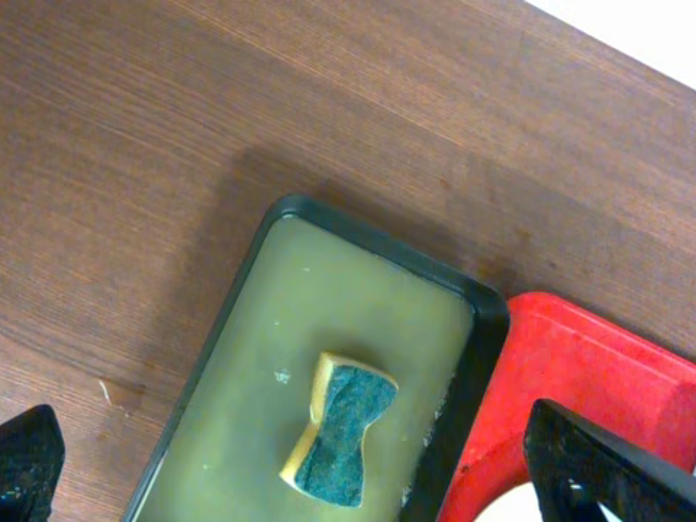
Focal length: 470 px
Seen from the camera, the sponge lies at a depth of 32.0 cm.
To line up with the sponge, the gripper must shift right.
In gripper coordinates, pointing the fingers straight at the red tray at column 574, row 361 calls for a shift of 22.5 cm right and 16.7 cm down.
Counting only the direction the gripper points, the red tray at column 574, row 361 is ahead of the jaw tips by 23.4 cm.
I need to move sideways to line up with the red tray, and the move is 22.5 cm right.
